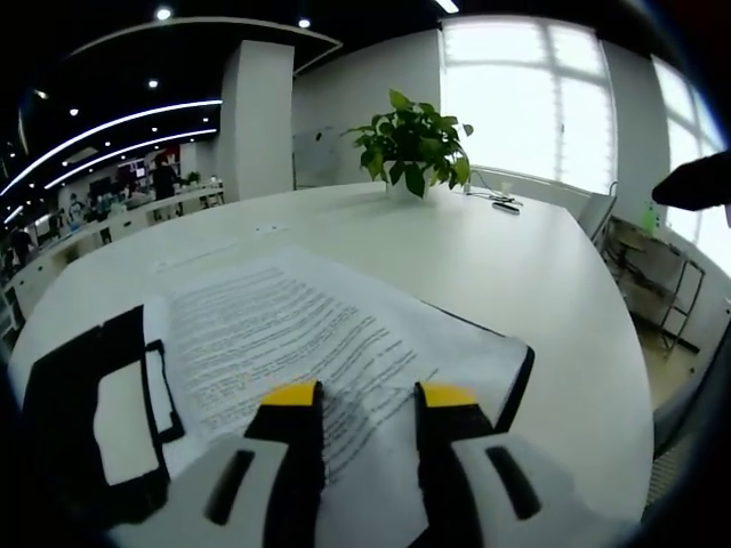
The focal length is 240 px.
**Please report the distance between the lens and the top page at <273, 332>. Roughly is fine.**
It's 6 in away.

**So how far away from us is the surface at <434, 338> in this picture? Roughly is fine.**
Depth: 6 in.

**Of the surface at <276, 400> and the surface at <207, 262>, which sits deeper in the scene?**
The surface at <207, 262> is farther.

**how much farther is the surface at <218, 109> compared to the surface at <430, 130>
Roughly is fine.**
Close to 130 in.

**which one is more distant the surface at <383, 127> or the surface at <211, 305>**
The surface at <383, 127>, it's more distant.

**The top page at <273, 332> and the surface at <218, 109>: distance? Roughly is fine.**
That's roughly 257 in.

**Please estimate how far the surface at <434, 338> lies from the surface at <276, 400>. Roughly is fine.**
The distance is about 4 in.

